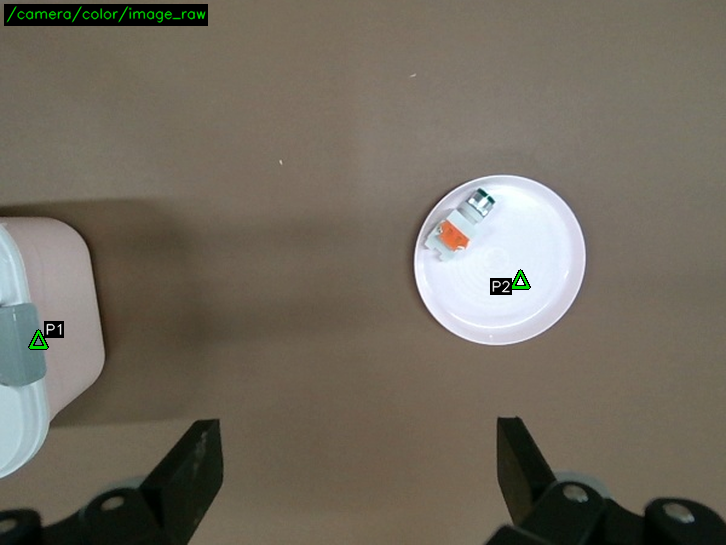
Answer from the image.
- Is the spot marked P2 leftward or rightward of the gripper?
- right
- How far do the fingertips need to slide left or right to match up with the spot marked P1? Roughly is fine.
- left: 11 in
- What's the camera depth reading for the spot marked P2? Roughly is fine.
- around 21 in
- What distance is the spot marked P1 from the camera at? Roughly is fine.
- around 15 in
